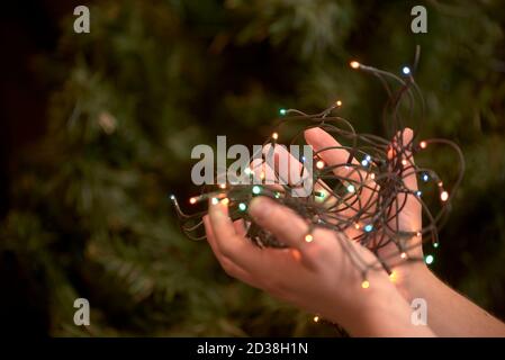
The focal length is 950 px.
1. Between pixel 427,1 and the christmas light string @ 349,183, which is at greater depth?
pixel 427,1
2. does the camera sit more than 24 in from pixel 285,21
yes
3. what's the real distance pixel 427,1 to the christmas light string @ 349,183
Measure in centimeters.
~38 cm
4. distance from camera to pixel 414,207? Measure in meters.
~0.87 m
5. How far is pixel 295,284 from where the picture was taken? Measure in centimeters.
~76 cm
